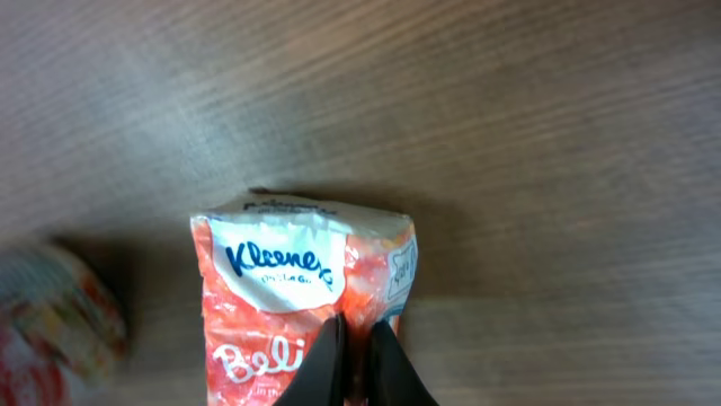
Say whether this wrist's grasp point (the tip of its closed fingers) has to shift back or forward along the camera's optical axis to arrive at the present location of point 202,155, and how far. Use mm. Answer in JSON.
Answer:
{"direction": "forward", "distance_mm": 20}

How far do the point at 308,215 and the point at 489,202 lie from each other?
4.7cm

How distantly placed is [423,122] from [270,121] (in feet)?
0.14

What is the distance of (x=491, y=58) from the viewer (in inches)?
3.43

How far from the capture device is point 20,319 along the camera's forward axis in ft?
0.35

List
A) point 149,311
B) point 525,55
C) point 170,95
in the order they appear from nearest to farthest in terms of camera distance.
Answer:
point 525,55 → point 170,95 → point 149,311

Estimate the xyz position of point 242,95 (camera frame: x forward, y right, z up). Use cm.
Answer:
(10.6, -3.3, 3.1)

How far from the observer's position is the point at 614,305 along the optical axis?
0.09m

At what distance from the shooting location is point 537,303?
9.8cm

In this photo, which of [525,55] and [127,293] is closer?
[525,55]

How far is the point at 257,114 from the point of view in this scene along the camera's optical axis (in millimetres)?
106

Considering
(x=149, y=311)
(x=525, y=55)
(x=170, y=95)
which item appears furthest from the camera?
(x=149, y=311)

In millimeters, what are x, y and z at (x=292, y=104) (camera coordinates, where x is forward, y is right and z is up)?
(103, -18, 28)

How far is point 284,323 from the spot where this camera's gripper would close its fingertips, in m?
0.02

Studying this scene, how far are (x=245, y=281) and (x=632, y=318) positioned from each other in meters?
0.10

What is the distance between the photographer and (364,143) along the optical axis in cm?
10.0

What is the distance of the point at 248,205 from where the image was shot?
0.10 m

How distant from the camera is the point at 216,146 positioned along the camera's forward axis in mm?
112

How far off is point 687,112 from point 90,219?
18.1 centimetres

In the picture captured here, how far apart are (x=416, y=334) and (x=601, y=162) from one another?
0.07 meters

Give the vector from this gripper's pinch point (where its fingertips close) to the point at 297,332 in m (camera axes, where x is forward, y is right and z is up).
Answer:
(0.001, -0.015, 0.001)

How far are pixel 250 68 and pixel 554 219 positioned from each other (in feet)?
0.30

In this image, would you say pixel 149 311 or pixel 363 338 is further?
pixel 149 311

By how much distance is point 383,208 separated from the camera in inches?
4.05

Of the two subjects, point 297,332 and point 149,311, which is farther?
point 149,311

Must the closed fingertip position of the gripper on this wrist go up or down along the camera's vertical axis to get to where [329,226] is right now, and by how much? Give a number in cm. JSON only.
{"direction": "up", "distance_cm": 2.9}

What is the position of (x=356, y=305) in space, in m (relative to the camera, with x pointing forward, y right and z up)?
(0.086, 0.000, -0.024)
